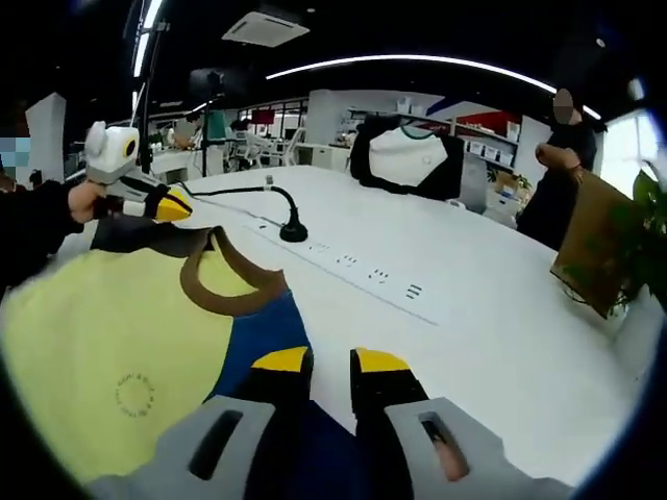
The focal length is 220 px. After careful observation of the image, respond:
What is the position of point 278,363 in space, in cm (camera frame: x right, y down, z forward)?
(-2.4, 5.2, 8.9)

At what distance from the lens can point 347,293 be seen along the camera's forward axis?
205mm

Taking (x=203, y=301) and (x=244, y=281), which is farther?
(x=244, y=281)

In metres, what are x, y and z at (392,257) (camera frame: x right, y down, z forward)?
(0.079, 0.012, 0.278)

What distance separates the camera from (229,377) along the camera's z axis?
4.18 inches

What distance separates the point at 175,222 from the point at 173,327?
0.798 ft

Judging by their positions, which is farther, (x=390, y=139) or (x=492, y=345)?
(x=390, y=139)

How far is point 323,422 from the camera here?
9.0cm

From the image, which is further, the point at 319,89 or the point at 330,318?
the point at 319,89

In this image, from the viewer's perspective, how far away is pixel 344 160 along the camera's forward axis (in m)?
3.328

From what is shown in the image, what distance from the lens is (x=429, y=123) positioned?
12.940 feet

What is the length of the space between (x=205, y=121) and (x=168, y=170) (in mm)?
596

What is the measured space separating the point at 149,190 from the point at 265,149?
3974 mm

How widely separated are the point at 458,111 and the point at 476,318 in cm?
523.8

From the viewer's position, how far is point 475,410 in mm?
95

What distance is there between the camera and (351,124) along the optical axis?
16.652 feet

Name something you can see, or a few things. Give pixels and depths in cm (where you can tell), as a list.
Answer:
- yellow shirt (104, 366)
- black cable (279, 193)
- curved ceiling light strip (417, 57)
- white table (469, 313): 19.0 cm

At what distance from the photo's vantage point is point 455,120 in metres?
3.398
